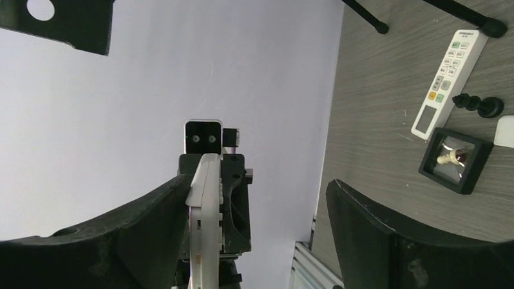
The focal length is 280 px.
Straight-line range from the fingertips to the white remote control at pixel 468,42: 368 mm.
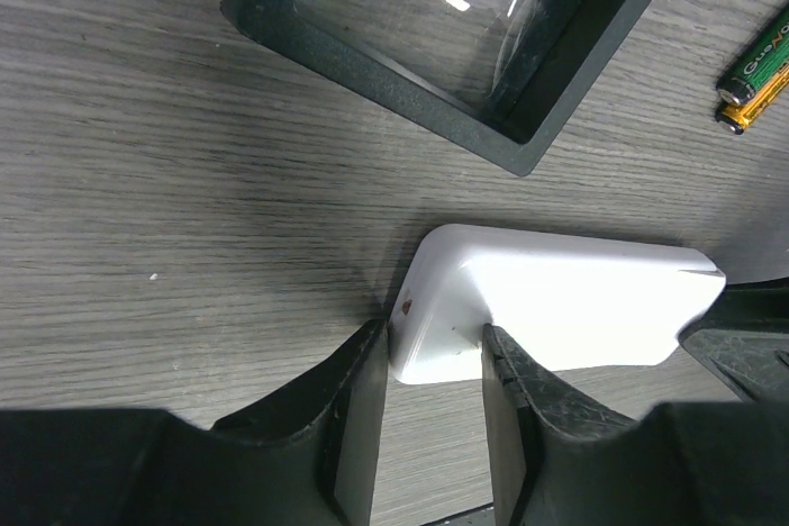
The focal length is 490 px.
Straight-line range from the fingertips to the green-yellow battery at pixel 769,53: 131 mm.
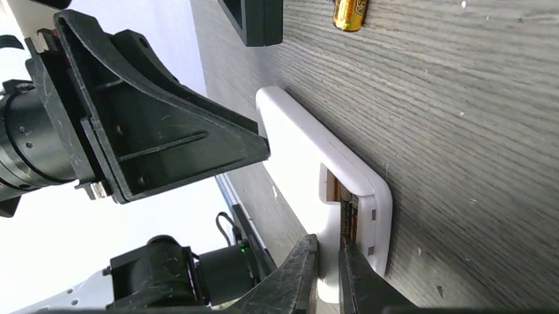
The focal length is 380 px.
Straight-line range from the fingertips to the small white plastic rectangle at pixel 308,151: 47 mm.
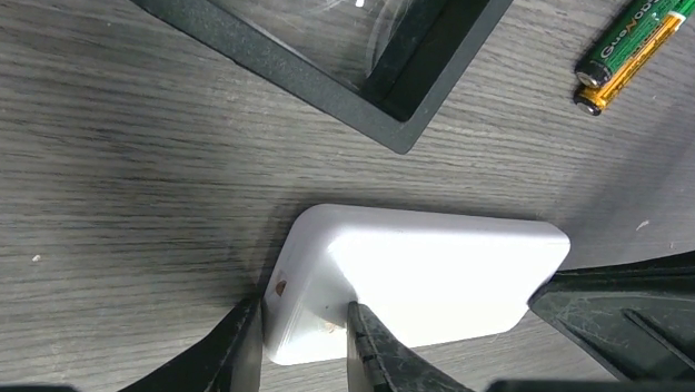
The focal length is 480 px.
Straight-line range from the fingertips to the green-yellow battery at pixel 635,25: 136 mm.
